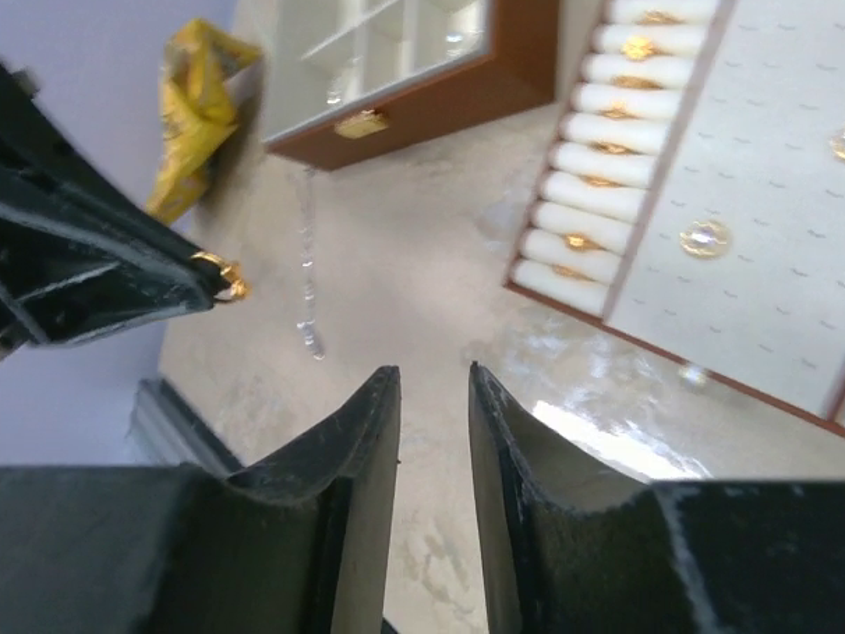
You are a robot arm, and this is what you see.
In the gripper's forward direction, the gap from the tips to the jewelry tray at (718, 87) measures 12.8cm.
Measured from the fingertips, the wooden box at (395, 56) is 32.3cm away.
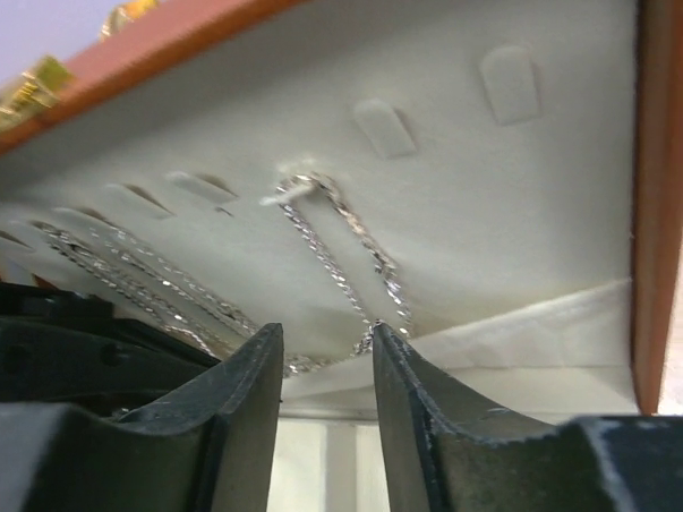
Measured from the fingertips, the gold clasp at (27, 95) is 10.1cm away.
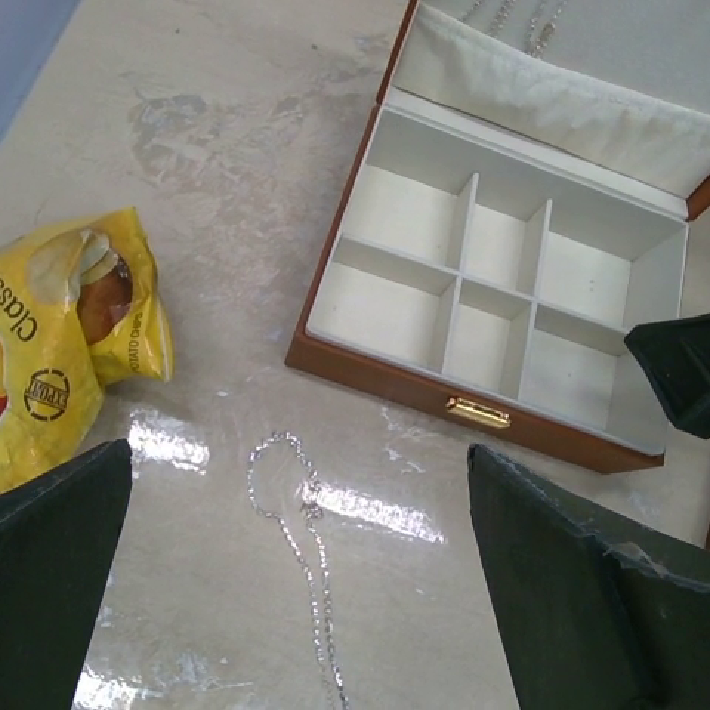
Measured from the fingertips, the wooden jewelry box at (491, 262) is 31.6cm away.
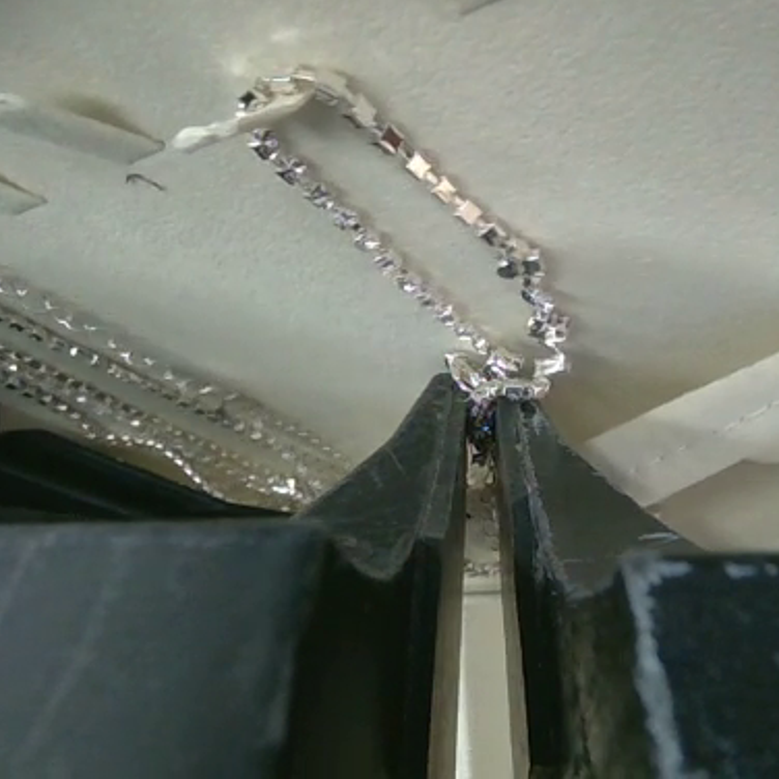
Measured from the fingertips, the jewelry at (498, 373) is 1.4cm away.
